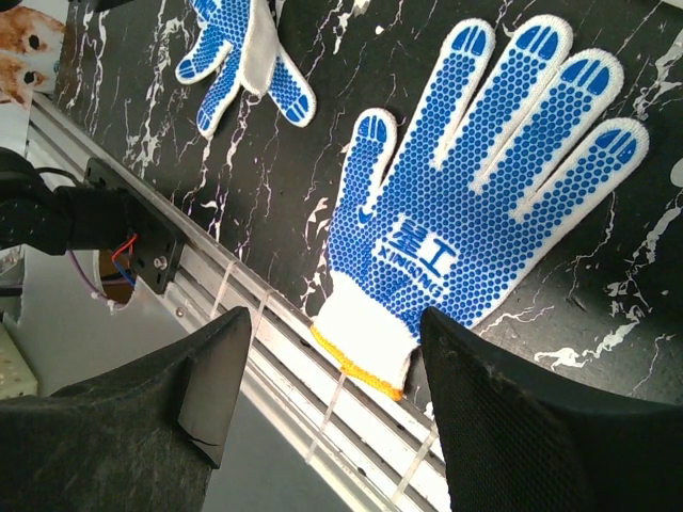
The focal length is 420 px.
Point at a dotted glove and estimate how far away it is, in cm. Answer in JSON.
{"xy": [238, 27], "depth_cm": 31.6}
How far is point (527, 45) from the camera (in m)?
0.207
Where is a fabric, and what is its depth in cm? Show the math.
Pixel: (482, 189)
Opposite edges: (312, 328), (590, 49)
Size in the image = √((590 - 312)² + (328 - 49)²) = 394 px
Physical size ≈ 22.1 cm
Depth = focal length × physical size / size in the image = 420 × 22.1 / 394 = 23.6 cm
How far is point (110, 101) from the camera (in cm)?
46.8
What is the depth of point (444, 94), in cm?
23.4
